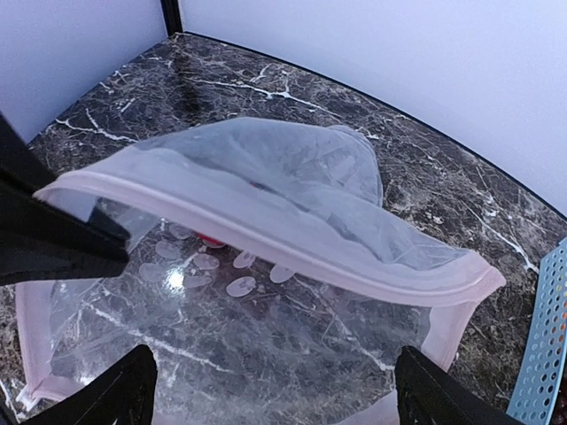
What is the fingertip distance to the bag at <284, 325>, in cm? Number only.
21.3
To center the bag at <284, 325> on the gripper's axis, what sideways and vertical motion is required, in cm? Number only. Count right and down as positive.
(0.9, 14.5)
